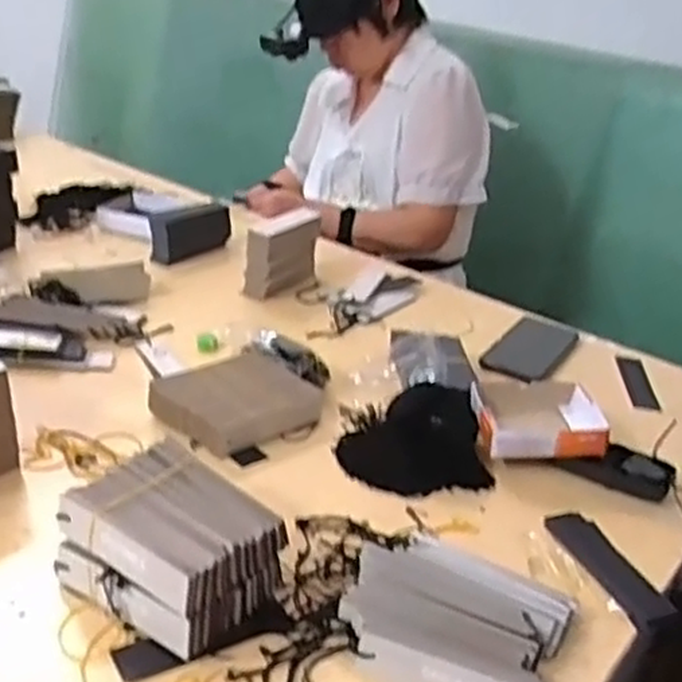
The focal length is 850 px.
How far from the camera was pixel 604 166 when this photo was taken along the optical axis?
1.96m

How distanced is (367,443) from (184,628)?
0.29m

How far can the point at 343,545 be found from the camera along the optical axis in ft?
2.20

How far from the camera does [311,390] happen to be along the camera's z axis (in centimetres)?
83.9

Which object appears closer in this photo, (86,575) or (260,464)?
(86,575)

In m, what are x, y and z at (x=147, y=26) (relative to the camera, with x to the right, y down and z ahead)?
(-0.557, -0.902, 2.492)

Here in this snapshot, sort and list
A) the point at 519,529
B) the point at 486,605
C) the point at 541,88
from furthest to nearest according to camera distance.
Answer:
the point at 541,88, the point at 519,529, the point at 486,605

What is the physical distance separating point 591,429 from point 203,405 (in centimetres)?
35.6

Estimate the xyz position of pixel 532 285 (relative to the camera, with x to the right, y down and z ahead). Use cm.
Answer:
(38.3, -10.9, 172.7)

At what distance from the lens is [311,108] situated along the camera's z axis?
163.2cm

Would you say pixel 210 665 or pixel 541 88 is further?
pixel 541 88

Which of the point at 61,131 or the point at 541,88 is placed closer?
the point at 541,88

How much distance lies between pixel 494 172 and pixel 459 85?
35.3 centimetres

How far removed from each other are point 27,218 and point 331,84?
62.9 cm

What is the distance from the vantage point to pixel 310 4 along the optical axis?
4.539ft

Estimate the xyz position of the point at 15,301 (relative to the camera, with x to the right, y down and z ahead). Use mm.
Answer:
(-365, -43, 950)

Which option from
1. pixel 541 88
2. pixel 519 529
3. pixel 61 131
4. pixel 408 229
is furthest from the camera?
pixel 61 131

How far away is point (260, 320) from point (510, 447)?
378mm

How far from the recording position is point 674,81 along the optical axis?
173.4cm

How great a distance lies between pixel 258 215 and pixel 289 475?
2.240ft

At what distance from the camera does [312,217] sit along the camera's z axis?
1.16 m

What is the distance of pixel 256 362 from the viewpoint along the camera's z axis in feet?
2.77

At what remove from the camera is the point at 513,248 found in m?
1.72
